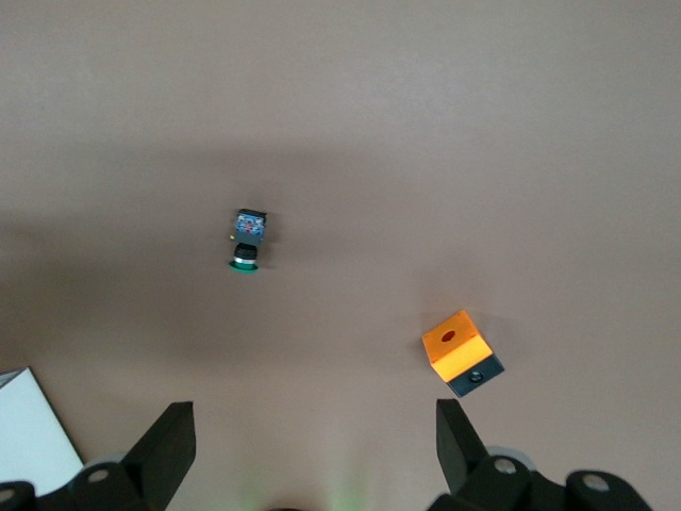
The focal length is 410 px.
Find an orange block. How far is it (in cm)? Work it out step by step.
Position in the image: (454, 345)
Opposite edges: (430, 363), (478, 331)
Apparent size = √((478 − 430)² + (363 − 331)²) = 58 px
Physical size ≈ 7.2 cm
Depth = focal length × physical size ÷ apparent size = 410 × 7.2 ÷ 58 = 50.9 cm
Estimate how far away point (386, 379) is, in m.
0.62
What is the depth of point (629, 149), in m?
0.51
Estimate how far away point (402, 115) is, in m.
0.50
